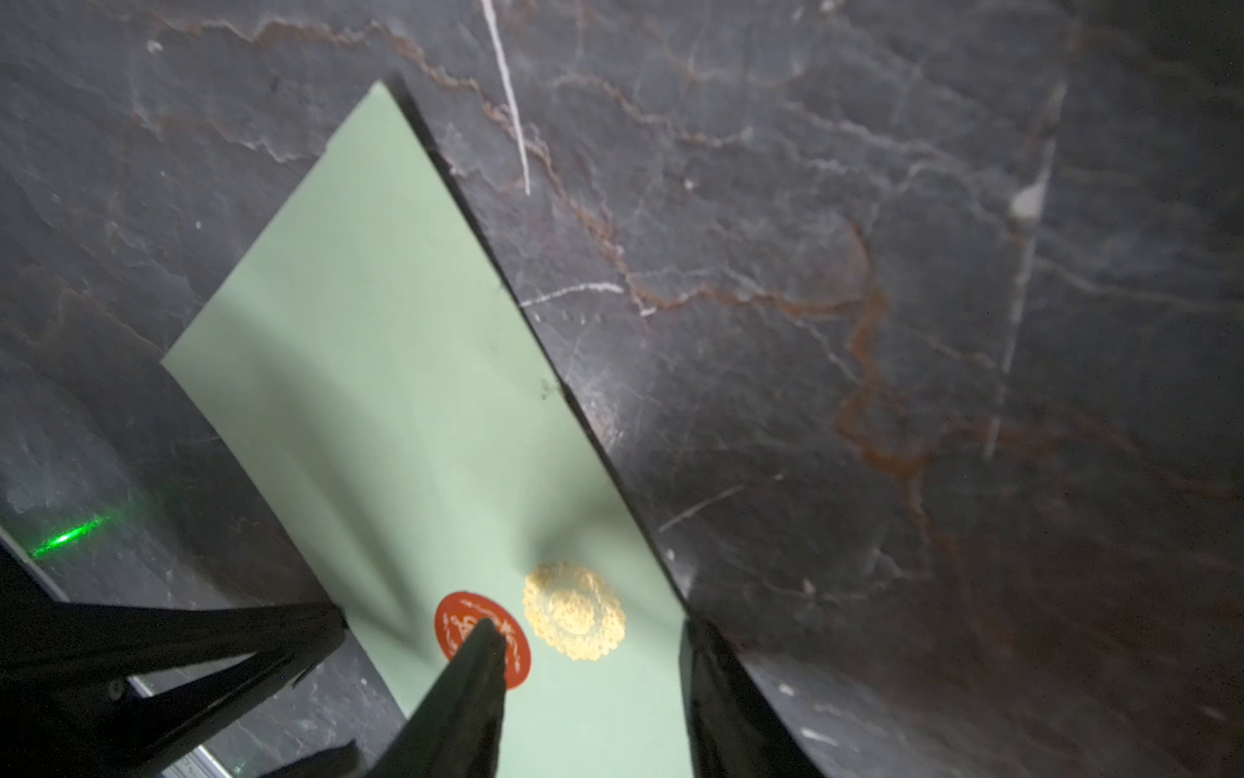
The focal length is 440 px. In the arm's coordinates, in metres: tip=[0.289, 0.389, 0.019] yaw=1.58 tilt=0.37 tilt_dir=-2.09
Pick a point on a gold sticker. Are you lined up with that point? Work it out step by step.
Gold sticker: pixel (575, 620)
Where the gripper would land: (610, 618)
Gap right in the picture ≈ -0.009 m
Gap up in the picture ≈ -0.003 m
Picture right, in the arm's axes = (cos(yaw), sin(yaw)) = (cos(1.58), sin(1.58)) = (-0.009, 1.000)
Picture up, in the arm's axes = (-sin(yaw), cos(yaw)) = (-1.000, -0.009)
Move = gap right · picture right + gap up · picture up = -0.009 · (-0.009, 1.000) + (-0.003) · (-1.000, -0.009) = (0.003, -0.009) m
New position = tip + move = (0.289, 0.389) + (0.003, -0.009) = (0.292, 0.380) m
Length of the move = √(0.003² + (-0.009)²) = 0.009 m
Lined up (within 0.02 m)? 0.009 < 0.02, so yes
